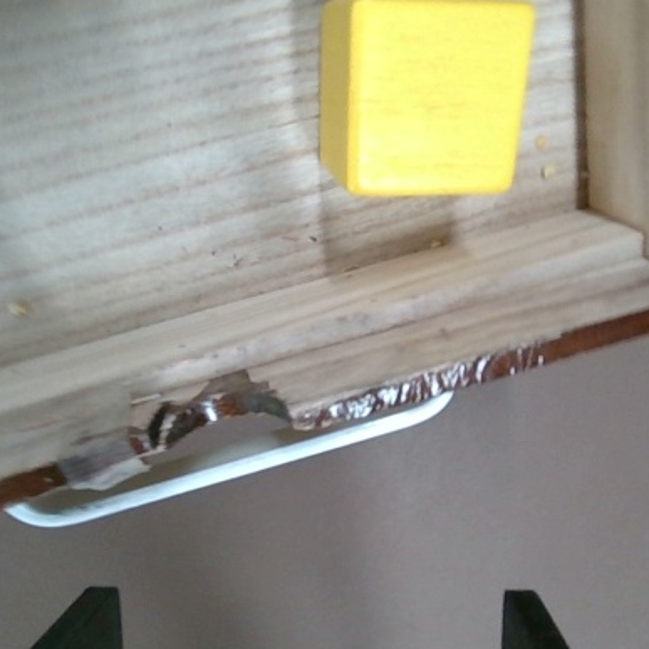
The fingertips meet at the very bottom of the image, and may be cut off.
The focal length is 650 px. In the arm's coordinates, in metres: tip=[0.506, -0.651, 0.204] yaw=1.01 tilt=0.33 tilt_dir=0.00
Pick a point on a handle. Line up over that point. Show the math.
Handle: pixel (227, 473)
Where the gripper would land: (277, 466)
Offset right in the image ≈ -0.018 m
Offset up in the image ≈ 0.003 m
Image right, in the arm's axes = (cos(yaw), sin(yaw)) = (cos(1.01), sin(1.01)) = (0.532, 0.847)
Image up, in the arm's axes = (-sin(yaw), cos(yaw)) = (-0.847, 0.532)
Move = offset right * image right + offset up * image up = -0.018 * (0.532, 0.847) + 0.003 * (-0.847, 0.532) = (-0.012, -0.014) m
New position = tip + move = (0.506, -0.651) + (-0.012, -0.014) = (0.494, -0.665) m
Distance to move = sqrt((-0.012)^2 + (-0.014)^2) = 0.018 m
Lined up before the move (within 0.02 m)? 0.018 < 0.02, so yes
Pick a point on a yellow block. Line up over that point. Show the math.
Yellow block: pixel (425, 93)
Where the gripper would land: (277, 466)
Offset right in the image ≈ 0.044 m
Offset up in the image ≈ 0.128 m
Image right, in the arm's axes = (cos(yaw), sin(yaw)) = (cos(1.01), sin(1.01)) = (0.532, 0.847)
Image up, in the arm's axes = (-sin(yaw), cos(yaw)) = (-0.847, 0.532)
Move = offset right * image right + offset up * image up = 0.044 * (0.532, 0.847) + 0.128 * (-0.847, 0.532) = (-0.085, 0.105) m
New position = tip + move = (0.506, -0.651) + (-0.085, 0.105) = (0.421, -0.546) m
Distance to move = sqrt((-0.085)^2 + 0.105^2) = 0.135 m
Lined up before the move (within 0.02 m)? 0.135 >= 0.02, so no
